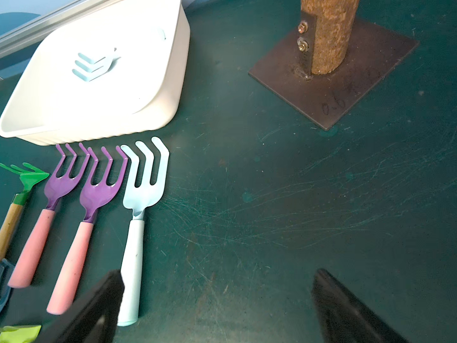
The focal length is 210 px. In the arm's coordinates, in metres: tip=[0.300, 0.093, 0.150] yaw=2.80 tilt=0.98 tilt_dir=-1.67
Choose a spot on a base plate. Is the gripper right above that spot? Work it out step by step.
Base plate: at (321, 96)
Where the gripper would land: (261, 286)
Error right in the picture ≈ 0.097 m
Error up in the picture ≈ 0.200 m
Picture right, in the arm's axes = (cos(yaw), sin(yaw)) = (cos(2.80), sin(2.80)) = (-0.942, 0.335)
Picture up, in the arm's axes = (-sin(yaw), cos(yaw)) = (-0.335, -0.942)
Move = error right × picture right + error up × picture up = 0.097 × (-0.942, 0.335) + 0.200 × (-0.335, -0.942) = (-0.158, -0.156) m
Target = tip + move = (0.300, 0.093) + (-0.158, -0.156) = (0.142, -0.063) m
Distance to move = √((-0.158)² + (-0.156)²) = 0.222 m
Lined up (within 0.02 m)? 0.222 ≥ 0.02, so no
